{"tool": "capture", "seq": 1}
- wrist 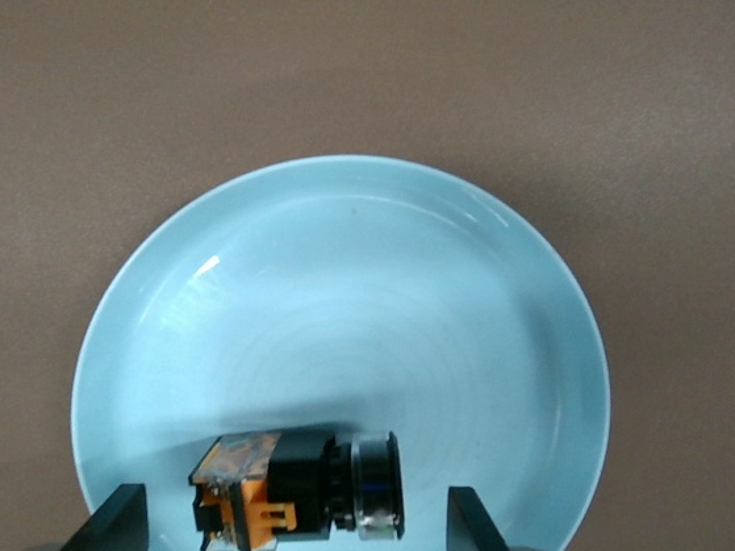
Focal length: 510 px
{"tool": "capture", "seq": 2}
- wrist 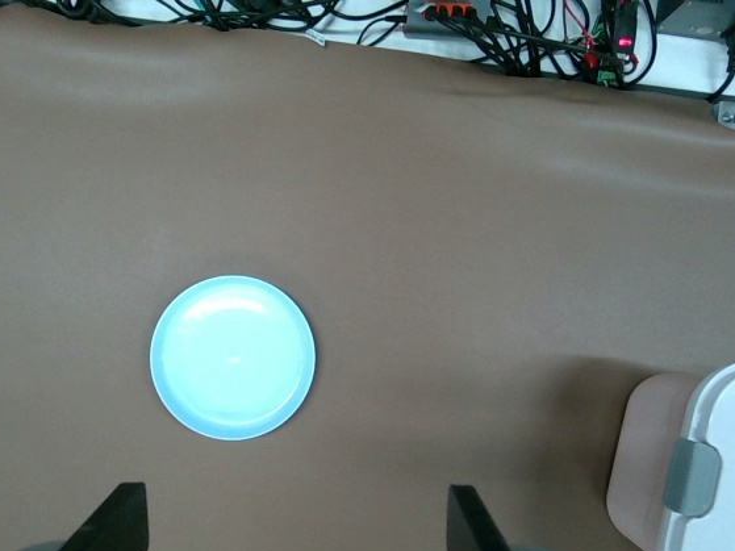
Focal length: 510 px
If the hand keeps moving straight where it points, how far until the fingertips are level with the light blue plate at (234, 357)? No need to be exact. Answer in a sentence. To be level with the light blue plate at (234, 357), the gripper must still advance 42 cm.
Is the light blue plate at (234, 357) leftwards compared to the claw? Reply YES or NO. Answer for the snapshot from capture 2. YES
